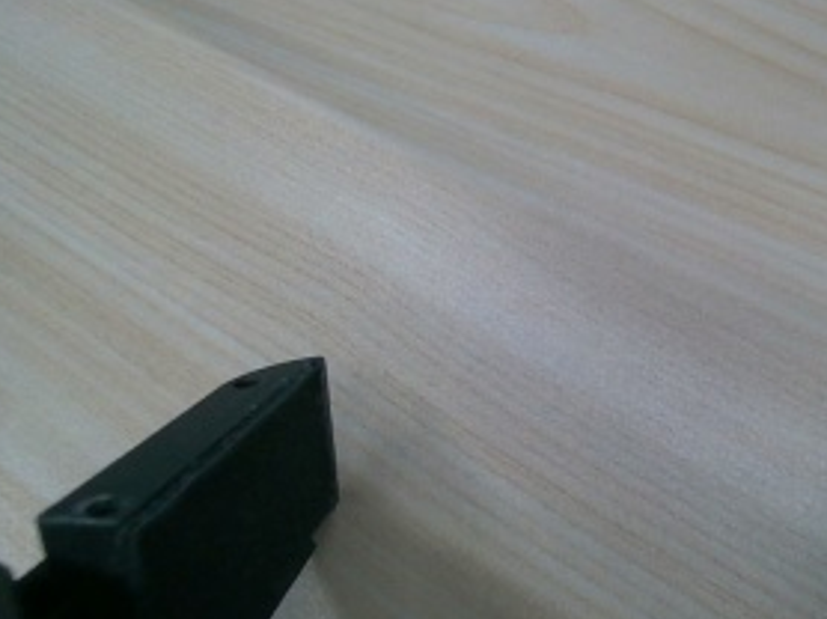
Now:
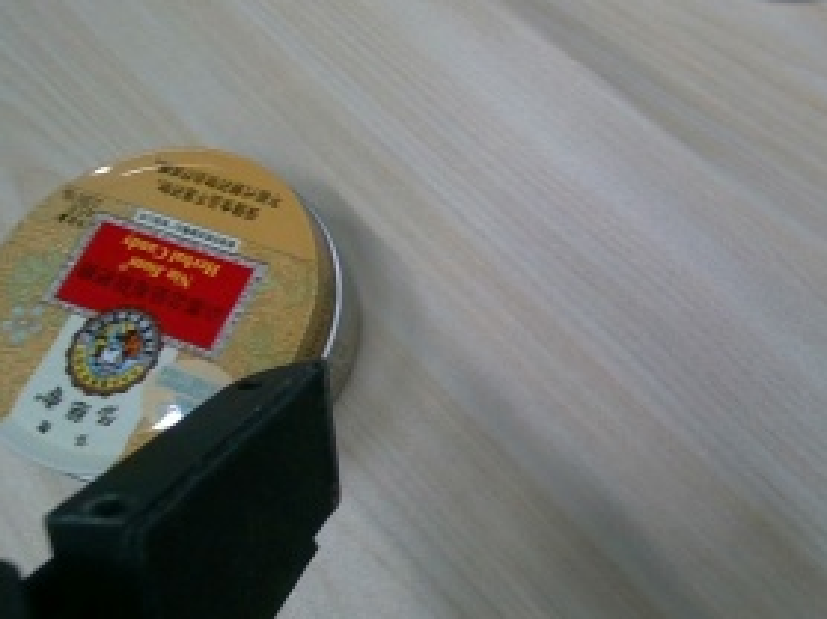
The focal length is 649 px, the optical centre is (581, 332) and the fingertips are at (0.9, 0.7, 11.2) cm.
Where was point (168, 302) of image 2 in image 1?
out of view
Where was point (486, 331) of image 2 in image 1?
[78, 379]
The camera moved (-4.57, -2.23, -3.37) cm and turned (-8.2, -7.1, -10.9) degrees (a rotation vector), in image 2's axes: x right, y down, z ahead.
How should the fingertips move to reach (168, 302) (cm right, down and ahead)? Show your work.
Match in image 1: out of view, so can't triangulate
Depth by eye ≈ 12.5 cm
Right of the camera = (x - centre x) × depth / focal length = (168 - 581) × 12.5 / 649 = -8.0 cm
Down from the camera = (y - centre y) × depth / focal length = (302 - 332) × 12.5 / 649 = -0.6 cm
From the fingertips = (right, down, depth) - fingertips = (-8.0, -0.6, 12.5) - (0.9, 0.7, 11.2) = (-8.9, -1.3, 1.3) cm
If I closed now, would that point be between the fingertips? no
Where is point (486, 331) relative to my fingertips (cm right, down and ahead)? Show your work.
Match in image 1: (78, 379)
Lens distortion: small
Corrected for the turn = (78, 379) rotated by (8.2, 7.1, 10.9) degrees = (200, 204)
Parallax in x = 200 - 486 = -286 px
Pixels from centre = 200 - 581 = -381 px
Depth = (focal length × move right - pixels from centre × move ahead) / parallax = (649 × (-4.57) - (-381) × (-3.37)) / (-286) = (-2965.93 - 1283.97) / (-286) = -4249.9 / (-286) = 14.9 cm
Right of the camera = (x - centre x) × depth / focal length = (486 - 581) × 14.9 / 649 = -2.2 cm
Down from the camera = (y - centre y) × depth / focal length = (331 - 332) × 14.9 / 649 = 0.0 cm
From the fingertips = (right, down, depth) - fingertips = (-2.2, 0.0, 14.9) - (0.9, 0.7, 11.2) = (-3.1, -0.7, 3.7) cm
If I closed now, would that point be between the fingertips? no
